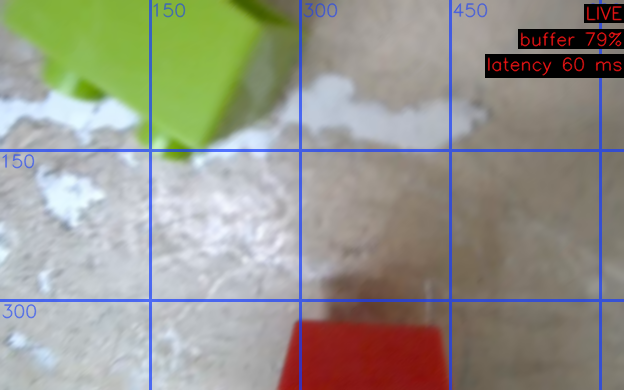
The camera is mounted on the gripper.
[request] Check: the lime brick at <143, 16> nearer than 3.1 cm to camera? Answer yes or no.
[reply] No.
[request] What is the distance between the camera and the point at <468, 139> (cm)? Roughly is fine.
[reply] 8 cm.
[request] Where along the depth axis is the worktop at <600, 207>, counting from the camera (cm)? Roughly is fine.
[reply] 8 cm.
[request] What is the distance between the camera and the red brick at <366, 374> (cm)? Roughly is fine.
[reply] 8 cm.
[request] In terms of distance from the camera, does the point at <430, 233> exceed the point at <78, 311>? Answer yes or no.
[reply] No.
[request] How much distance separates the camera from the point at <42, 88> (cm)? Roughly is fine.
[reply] 10 cm.
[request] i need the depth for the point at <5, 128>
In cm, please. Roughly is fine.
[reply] 10 cm.
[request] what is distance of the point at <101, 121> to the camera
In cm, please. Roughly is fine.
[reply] 10 cm.
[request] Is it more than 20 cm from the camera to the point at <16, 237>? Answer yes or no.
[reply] No.
